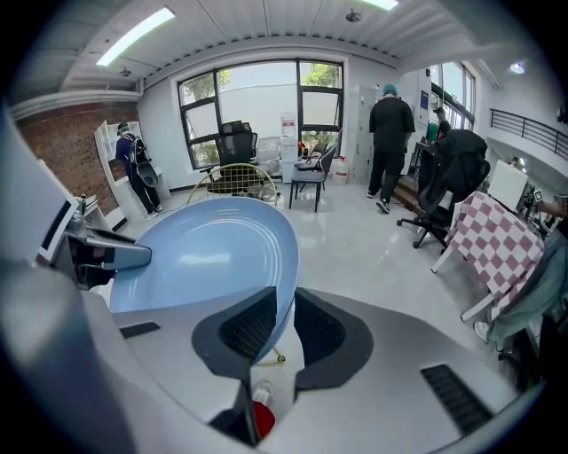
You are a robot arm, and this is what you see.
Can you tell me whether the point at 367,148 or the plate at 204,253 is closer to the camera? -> The plate at 204,253
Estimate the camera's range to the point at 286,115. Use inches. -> 76.1in
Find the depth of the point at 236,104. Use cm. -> 214.5cm
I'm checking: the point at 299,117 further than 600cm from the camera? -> No
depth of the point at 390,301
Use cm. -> 69.9cm
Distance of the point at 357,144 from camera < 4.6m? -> Yes
